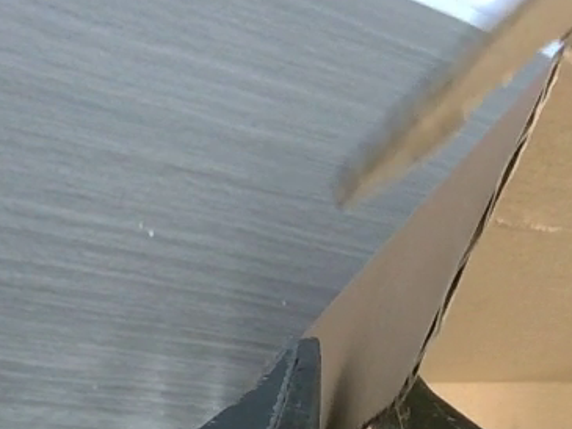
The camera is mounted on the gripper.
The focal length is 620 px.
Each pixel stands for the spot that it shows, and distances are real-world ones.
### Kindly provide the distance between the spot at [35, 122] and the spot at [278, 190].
13.0cm

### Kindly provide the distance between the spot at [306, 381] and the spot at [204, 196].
24.2cm

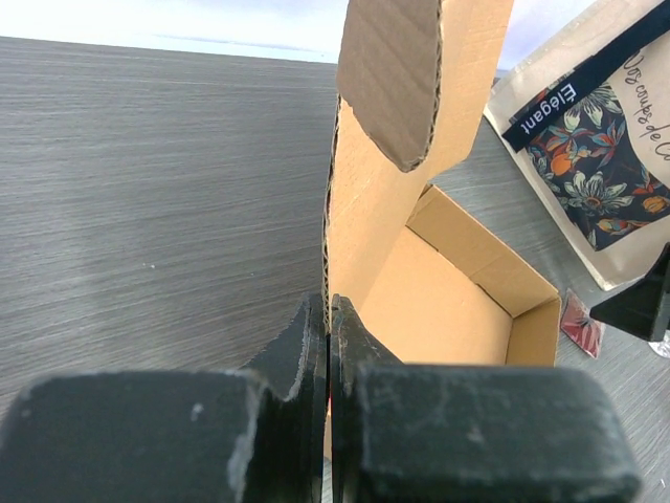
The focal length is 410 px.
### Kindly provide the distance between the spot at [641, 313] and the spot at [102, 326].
49.6cm

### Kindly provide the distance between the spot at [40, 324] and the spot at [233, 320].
12.8cm

